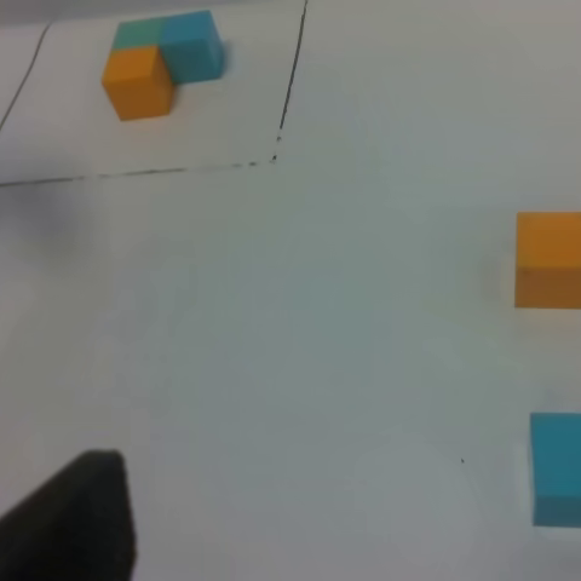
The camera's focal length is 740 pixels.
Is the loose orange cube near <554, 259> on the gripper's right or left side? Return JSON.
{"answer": "right"}
